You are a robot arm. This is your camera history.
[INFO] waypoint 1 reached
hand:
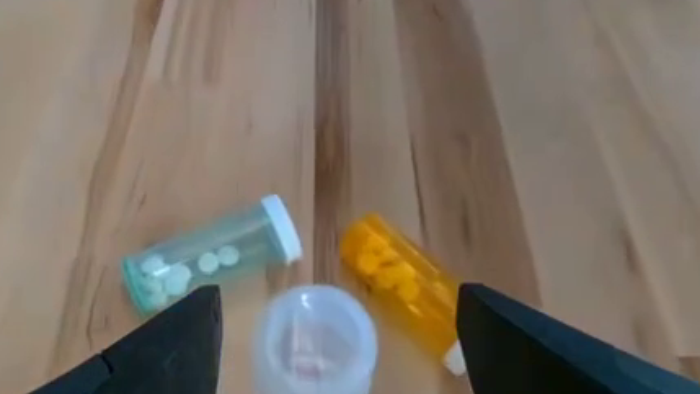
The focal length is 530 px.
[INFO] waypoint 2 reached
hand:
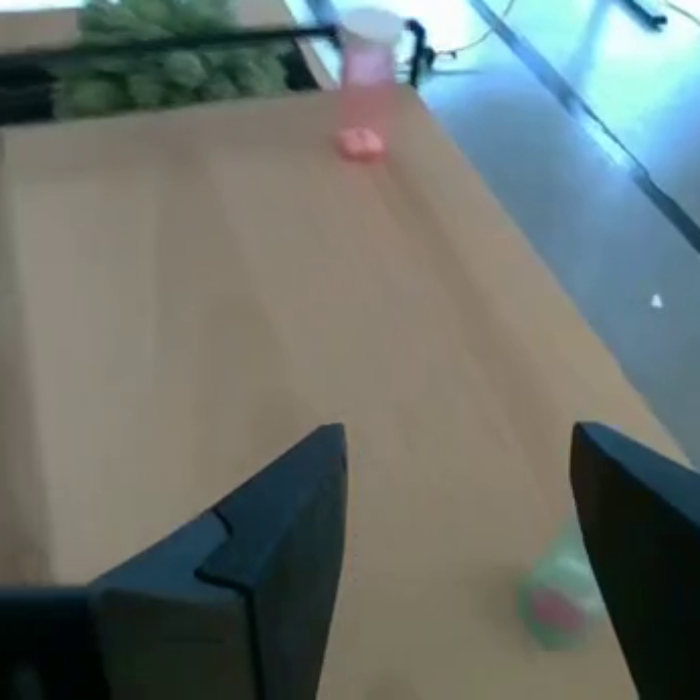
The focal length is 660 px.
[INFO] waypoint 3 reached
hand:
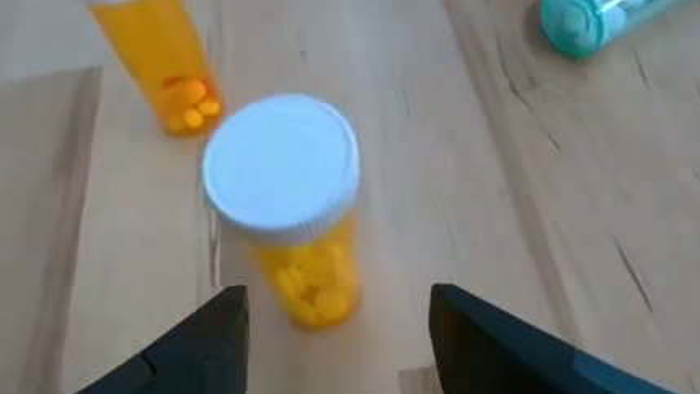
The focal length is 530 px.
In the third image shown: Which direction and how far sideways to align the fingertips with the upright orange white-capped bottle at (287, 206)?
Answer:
1.2 cm to the left
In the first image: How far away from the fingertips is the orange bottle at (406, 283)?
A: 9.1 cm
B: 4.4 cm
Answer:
A
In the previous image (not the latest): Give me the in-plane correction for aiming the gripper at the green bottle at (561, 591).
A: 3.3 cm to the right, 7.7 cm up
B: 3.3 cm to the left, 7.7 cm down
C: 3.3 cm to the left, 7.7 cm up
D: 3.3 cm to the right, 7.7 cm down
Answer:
D
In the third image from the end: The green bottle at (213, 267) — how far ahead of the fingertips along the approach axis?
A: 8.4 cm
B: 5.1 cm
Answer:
A
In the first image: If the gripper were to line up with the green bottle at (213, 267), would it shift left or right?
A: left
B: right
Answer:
A
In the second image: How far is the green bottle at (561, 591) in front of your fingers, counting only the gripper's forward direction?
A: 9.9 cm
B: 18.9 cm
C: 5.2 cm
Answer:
C
